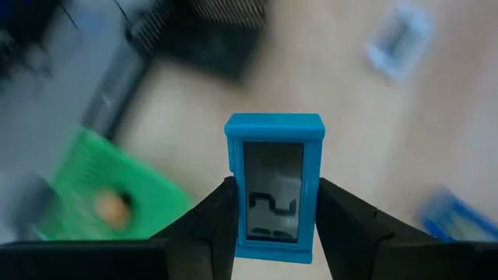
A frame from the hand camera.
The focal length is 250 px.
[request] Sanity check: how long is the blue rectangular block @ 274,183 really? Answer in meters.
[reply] 0.059 meters
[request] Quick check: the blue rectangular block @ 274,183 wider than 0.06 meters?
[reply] no
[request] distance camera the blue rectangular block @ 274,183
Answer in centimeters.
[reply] 9.3 centimeters
